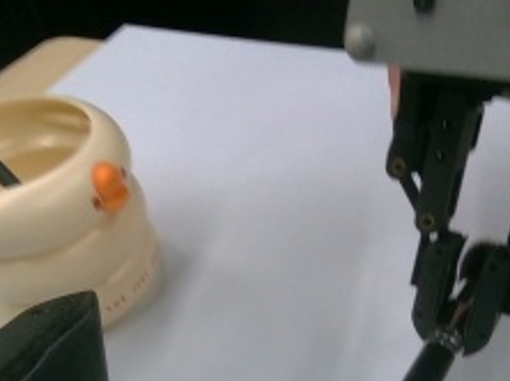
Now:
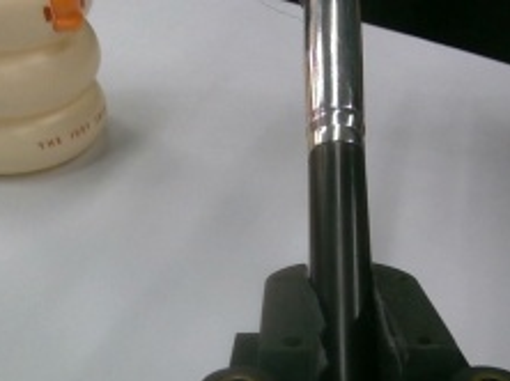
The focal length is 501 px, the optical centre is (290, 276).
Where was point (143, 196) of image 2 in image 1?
[211, 332]
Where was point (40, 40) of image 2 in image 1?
[92, 223]
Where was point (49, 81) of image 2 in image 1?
[106, 253]
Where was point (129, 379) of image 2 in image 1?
out of view
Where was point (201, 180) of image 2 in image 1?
[262, 300]
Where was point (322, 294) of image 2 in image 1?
on the gripper
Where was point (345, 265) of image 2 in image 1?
moved
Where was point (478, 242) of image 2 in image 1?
out of view
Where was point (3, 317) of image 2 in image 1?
out of view
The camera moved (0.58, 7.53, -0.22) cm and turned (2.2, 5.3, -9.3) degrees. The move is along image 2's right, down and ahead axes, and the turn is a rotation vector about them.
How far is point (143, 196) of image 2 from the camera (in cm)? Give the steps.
In image 1: (211, 332)
Lens distortion: small
With the camera's turn undone = (211, 332) rotated by (-2.2, -5.3, 9.3) degrees = (153, 335)
Shift in y = 335 - 196 = 139 px
Pixels from centre = 335 - 276 = 59 px
Depth = (focal length * move down - pixels from centre * move ahead) / shift = (501 * 7.53 - 59 * (-0.22)) / 139 = (3772.53 - (-12.98)) / 139 = 3785.51 / 139 = 27.2 cm
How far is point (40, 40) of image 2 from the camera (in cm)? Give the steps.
In image 1: (92, 223)
Lens distortion: small
With the camera's turn undone = (92, 223) rotated by (-2.2, -5.3, 9.3) degrees = (48, 204)
Shift in y = 204 - 40 = 164 px
Pixels from centre = 204 - 276 = -72 px
Depth = (focal length * move down - pixels from centre * move ahead) / shift = (501 * 7.53 - (-72) * (-0.22)) / 164 = (3772.53 - 15.84) / 164 = 3756.69 / 164 = 22.9 cm
